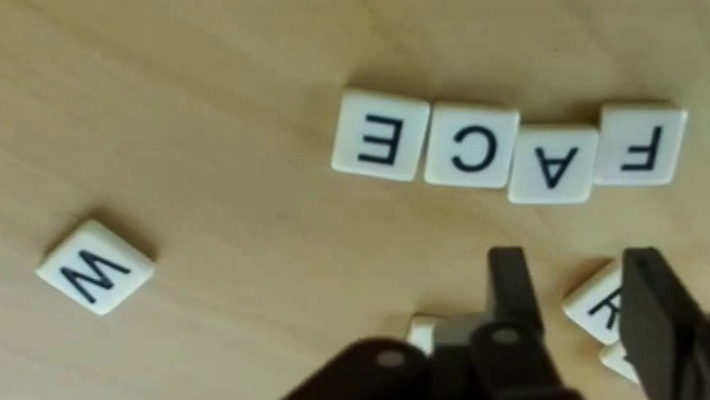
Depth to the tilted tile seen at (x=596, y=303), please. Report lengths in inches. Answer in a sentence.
Seen from the camera, the tilted tile seen at (x=596, y=303) lies at a depth of 7.7 in.

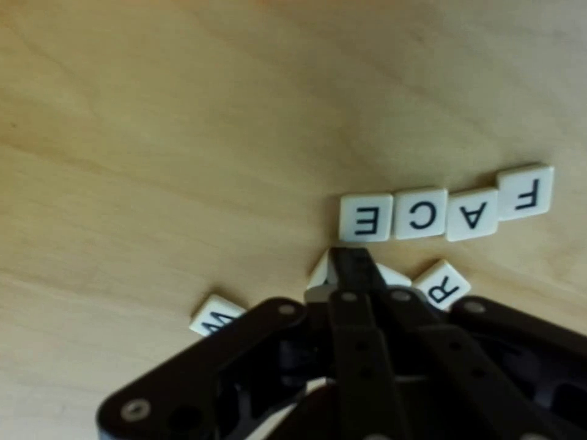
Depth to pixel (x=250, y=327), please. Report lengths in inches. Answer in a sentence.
Seen from the camera, pixel (x=250, y=327) lies at a depth of 4.4 in.

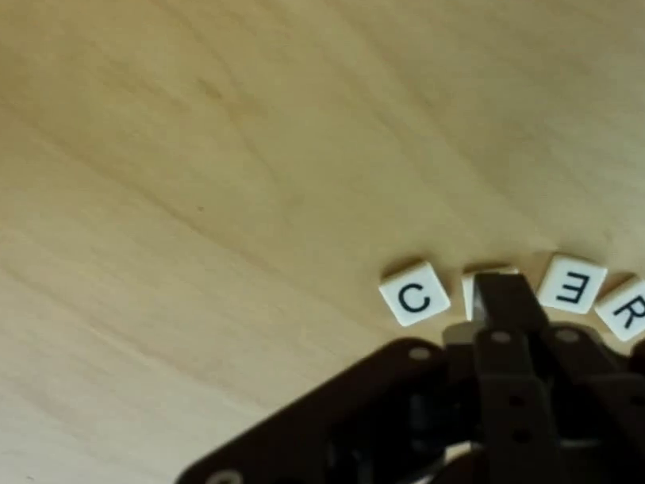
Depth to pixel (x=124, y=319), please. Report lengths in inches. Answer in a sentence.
Seen from the camera, pixel (x=124, y=319) lies at a depth of 8.2 in.

